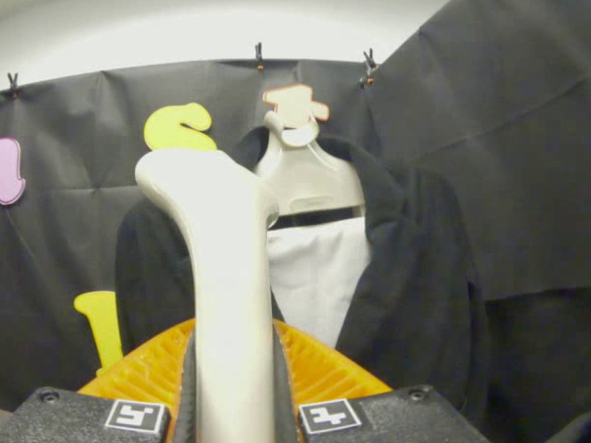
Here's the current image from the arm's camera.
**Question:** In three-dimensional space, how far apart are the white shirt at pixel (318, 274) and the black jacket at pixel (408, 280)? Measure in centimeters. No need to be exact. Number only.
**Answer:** 9

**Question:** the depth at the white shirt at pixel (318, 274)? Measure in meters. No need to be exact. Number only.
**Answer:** 0.31

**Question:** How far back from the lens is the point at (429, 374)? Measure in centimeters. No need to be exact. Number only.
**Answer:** 30

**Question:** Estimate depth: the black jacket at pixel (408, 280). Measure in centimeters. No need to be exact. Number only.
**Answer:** 30

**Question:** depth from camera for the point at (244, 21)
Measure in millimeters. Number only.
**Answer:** 937

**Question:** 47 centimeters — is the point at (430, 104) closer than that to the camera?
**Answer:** no

